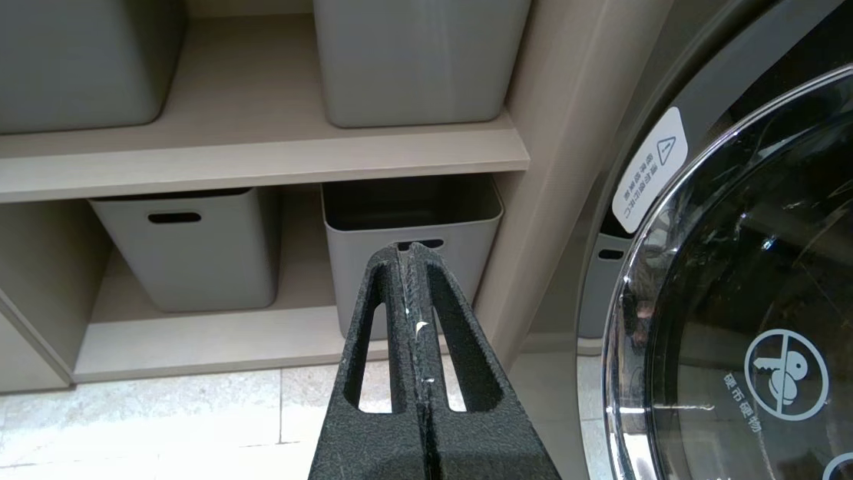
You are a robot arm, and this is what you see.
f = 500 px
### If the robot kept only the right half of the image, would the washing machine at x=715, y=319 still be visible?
Yes

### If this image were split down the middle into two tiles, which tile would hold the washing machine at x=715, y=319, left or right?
Right

